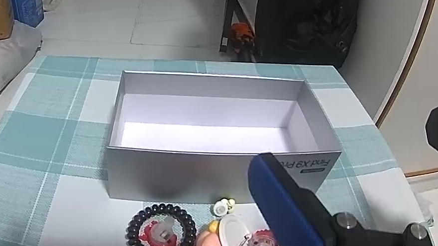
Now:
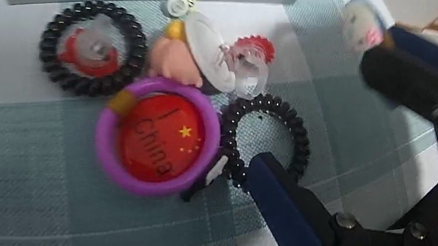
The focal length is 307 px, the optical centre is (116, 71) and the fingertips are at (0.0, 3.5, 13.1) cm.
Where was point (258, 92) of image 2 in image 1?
out of view
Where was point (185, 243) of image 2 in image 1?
out of view
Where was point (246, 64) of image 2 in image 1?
out of view
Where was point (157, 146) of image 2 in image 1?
out of view
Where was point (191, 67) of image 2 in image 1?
out of view
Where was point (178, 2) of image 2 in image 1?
[221, 207]
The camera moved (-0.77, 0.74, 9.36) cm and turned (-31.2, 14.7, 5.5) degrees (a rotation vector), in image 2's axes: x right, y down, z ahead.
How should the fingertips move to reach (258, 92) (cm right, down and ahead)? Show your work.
In image 1: out of view, so can't triangulate
Estimated depth: about 13.7 cm
Right of the camera: about 6.9 cm
Down from the camera: about 1.0 cm
From the fingertips = (right, down, depth) - fingertips = (6.9, 1.0, 13.7) - (0.0, 3.5, 13.1) = (6.9, -2.5, 0.6) cm
Between the fingers? no
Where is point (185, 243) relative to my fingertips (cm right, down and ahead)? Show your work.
In image 1: out of view, so can't triangulate
Estimated depth: about 11.4 cm
Right of the camera: about 3.0 cm
Down from the camera: about 7.4 cm
From the fingertips = (right, down, depth) - fingertips = (3.0, 7.4, 11.4) - (0.0, 3.5, 13.1) = (3.0, 3.9, -1.7) cm
Between the fingers? no
